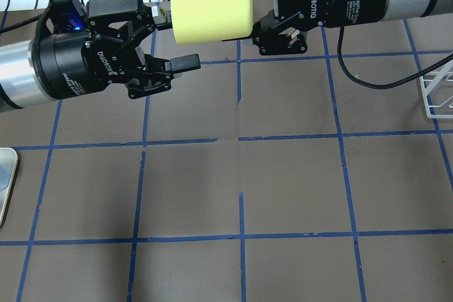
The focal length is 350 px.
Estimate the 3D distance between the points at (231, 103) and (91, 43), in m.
0.56
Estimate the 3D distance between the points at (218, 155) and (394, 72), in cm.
52.4
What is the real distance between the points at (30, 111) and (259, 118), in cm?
61.3
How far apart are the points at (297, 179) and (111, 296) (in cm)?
47.9
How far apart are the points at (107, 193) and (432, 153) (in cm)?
77.5
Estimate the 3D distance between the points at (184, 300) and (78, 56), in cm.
55.2
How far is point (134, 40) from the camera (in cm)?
39.4
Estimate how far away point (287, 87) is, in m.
0.94
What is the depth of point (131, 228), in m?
0.81
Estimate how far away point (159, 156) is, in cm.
87.5
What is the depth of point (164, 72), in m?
0.45
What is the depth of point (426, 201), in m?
0.80
